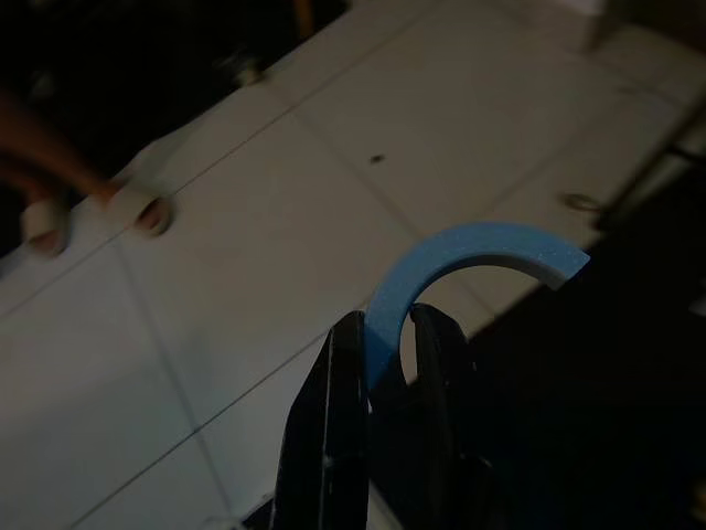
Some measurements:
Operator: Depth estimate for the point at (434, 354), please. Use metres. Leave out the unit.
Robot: 0.086
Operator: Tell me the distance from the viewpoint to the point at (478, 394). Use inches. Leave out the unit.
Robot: 2.9
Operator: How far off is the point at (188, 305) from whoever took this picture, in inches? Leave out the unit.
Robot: 35.6
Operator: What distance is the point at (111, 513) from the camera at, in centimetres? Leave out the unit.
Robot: 76.6
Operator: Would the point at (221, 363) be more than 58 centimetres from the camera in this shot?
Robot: Yes.
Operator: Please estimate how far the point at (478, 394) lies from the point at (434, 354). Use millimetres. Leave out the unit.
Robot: 14
